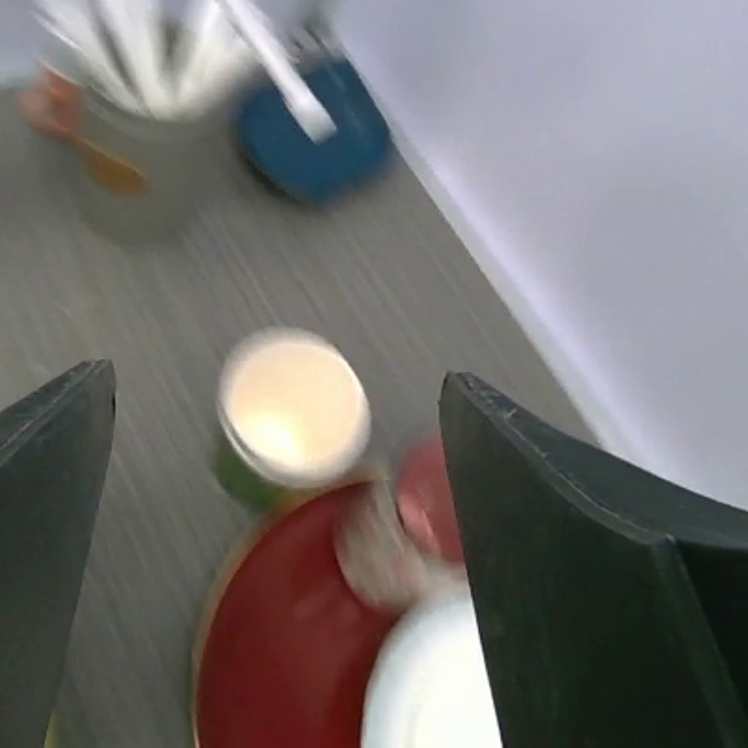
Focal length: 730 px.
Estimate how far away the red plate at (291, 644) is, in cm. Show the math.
True span ≈ 12.7 cm
Opposite edges: (211, 614), (393, 614)
Apparent span = 393 − 211 = 182 px
Depth = focal length × true span / apparent span = 730 × 12.7 / 182 = 50.9 cm
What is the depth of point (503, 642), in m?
0.108
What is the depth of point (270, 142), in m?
0.692
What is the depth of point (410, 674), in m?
0.451
